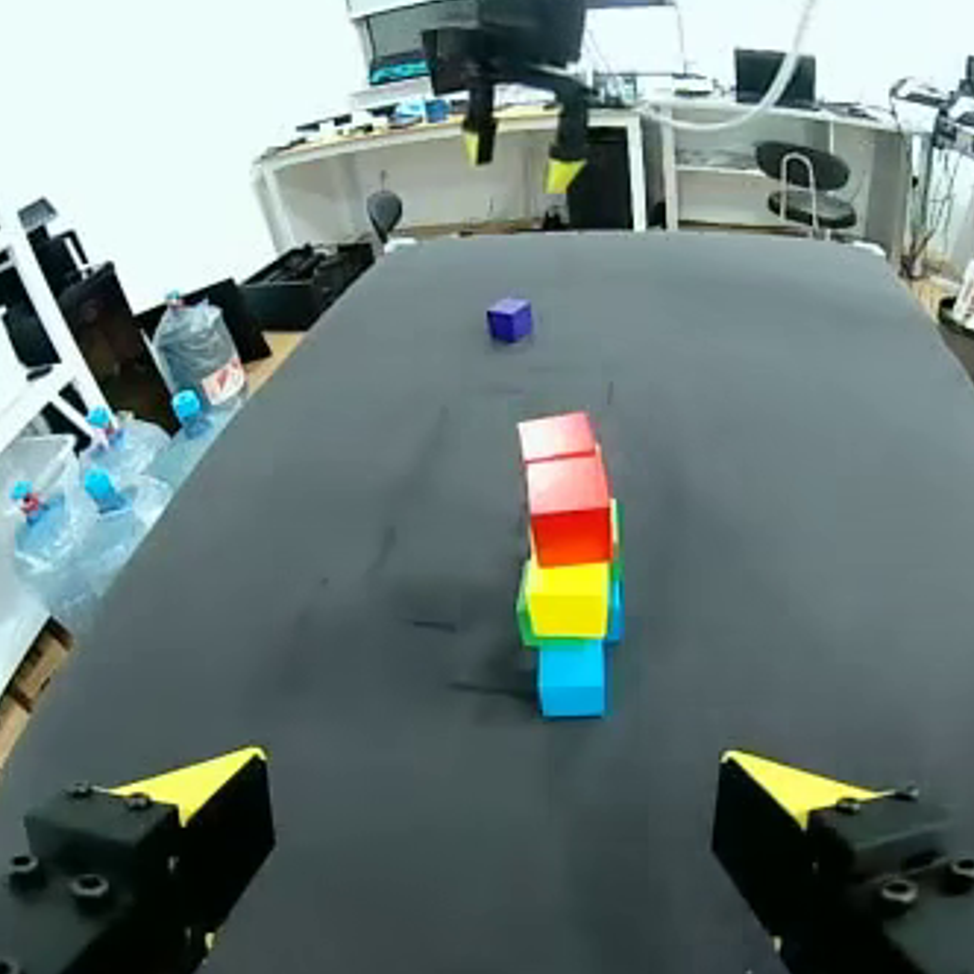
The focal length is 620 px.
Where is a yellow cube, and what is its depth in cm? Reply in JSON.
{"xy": [567, 597], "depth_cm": 24.0}
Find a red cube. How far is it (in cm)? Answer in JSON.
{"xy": [567, 494], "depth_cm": 23.1}
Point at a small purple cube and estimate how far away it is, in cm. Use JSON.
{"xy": [509, 318], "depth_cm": 54.2}
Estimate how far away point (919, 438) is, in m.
0.39
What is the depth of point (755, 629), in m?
0.31
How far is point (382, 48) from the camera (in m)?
2.74
